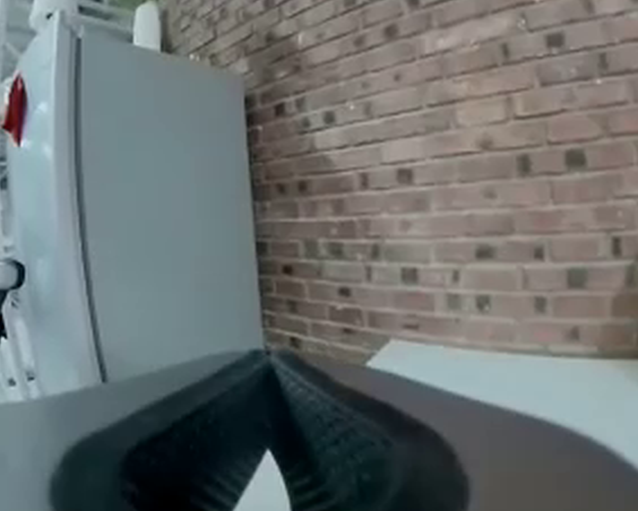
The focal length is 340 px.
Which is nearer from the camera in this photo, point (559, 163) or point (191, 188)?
point (559, 163)

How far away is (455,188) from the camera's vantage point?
2.390 ft

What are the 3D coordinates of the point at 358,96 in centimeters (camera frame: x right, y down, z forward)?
(10.7, -39.1, 79.3)

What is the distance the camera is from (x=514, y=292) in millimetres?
709

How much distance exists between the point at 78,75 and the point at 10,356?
898 mm

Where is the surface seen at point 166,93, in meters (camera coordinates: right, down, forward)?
(-0.347, -0.364, 0.671)

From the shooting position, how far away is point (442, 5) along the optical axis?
0.634 meters

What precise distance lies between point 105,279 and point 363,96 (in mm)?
721

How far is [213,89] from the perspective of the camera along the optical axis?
792 mm

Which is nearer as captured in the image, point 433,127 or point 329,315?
point 433,127

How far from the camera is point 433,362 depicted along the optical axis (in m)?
0.759

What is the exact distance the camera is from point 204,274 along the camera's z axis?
82.5cm

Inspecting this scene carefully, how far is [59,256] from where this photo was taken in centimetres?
52.4

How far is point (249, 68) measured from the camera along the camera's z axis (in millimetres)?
946

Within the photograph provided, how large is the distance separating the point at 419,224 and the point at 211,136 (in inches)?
21.92

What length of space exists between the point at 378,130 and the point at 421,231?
262 mm

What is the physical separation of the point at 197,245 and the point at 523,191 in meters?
0.733

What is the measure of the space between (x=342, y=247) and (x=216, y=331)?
39.5cm

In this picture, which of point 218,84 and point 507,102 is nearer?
point 507,102

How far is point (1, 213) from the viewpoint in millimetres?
762

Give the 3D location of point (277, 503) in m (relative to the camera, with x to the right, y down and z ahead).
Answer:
(-0.045, 0.332, 0.422)
